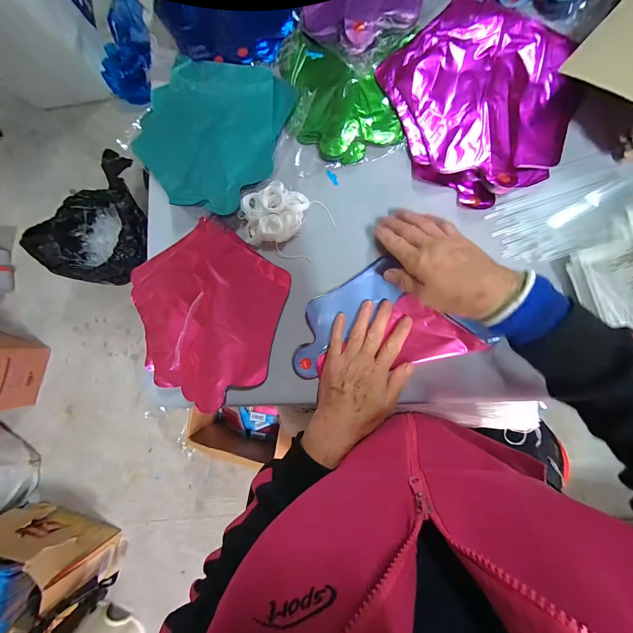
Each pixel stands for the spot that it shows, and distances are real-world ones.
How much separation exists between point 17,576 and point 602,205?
6.026 ft

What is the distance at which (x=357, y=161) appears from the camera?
1.238 ft

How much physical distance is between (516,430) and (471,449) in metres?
0.24

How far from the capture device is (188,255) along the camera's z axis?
1.311ft

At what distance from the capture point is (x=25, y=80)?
116.8 centimetres

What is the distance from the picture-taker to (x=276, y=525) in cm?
22.6

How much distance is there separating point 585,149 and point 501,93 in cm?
13.1

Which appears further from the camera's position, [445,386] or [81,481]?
[81,481]

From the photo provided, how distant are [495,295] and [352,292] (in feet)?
0.56

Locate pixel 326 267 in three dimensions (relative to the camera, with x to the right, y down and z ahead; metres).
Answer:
(0.015, -0.070, 0.380)

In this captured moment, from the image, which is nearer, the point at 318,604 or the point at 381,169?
the point at 318,604

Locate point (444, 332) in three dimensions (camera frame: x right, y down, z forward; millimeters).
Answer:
(166, 21, 345)

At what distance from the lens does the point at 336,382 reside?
335mm

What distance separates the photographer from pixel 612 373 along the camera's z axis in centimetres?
21.6

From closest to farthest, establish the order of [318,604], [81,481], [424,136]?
[318,604] → [424,136] → [81,481]

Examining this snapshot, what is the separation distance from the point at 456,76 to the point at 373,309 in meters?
0.33

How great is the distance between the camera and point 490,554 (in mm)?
188

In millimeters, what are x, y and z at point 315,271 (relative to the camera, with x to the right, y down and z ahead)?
(-2, -65, 381)

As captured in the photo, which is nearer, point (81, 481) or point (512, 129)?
point (512, 129)

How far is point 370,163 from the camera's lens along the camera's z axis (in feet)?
1.24

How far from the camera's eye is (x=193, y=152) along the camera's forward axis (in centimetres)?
40.4

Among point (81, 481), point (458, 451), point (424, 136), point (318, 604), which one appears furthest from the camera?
point (81, 481)

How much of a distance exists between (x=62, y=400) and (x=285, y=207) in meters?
1.53
